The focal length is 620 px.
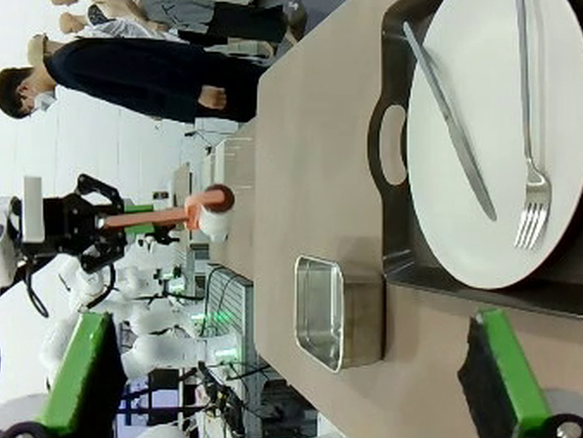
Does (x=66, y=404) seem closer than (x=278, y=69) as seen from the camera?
Yes

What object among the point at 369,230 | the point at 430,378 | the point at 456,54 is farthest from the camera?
the point at 369,230

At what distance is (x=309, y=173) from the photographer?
3.240 feet

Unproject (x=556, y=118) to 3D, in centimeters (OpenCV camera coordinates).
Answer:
(18.1, -6.7, 39.8)

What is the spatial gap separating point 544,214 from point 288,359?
731 mm

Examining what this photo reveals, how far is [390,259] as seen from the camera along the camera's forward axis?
0.646m

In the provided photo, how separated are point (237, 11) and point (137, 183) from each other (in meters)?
1.527

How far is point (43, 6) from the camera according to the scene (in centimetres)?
420.3

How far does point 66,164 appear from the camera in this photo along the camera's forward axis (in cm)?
435.9

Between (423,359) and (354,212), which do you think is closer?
(423,359)

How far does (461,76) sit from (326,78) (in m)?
0.419

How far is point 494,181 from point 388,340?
27.3 centimetres

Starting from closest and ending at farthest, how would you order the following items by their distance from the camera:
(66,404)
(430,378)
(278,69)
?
(66,404)
(430,378)
(278,69)

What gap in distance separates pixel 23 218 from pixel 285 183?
0.514m

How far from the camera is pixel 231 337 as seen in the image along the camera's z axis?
2.450 m

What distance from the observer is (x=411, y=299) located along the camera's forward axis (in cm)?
64.6

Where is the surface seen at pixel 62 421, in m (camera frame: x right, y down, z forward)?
(-0.043, 0.039, 0.109)

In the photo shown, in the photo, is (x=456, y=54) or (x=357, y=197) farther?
(x=357, y=197)

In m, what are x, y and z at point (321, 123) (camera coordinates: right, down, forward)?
(0.046, -0.145, 0.942)

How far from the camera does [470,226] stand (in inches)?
20.11

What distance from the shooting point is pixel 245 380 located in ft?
7.493

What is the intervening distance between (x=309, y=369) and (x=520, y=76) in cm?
65.3

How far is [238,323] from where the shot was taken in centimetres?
240.7
